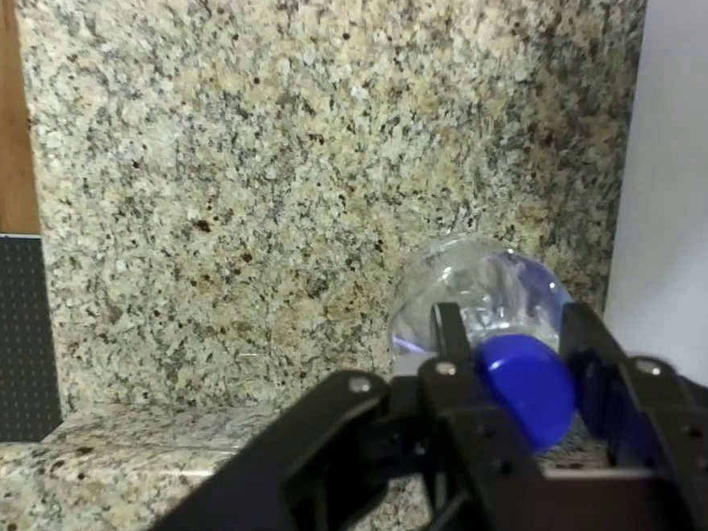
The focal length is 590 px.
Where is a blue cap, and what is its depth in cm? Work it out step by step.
Pixel: (534, 393)
Edges: (493, 336), (568, 431)
Size in pixels = sqrt((568 - 493)^2 + (431 - 336)^2) = 121 px
Physical size: about 3.1 cm
Distance = focal length * physical size / size in pixels = 590 * 3.1 / 121 = 15.1 cm
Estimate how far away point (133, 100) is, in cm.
44.4
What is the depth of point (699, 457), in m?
0.091
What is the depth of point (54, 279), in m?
0.478
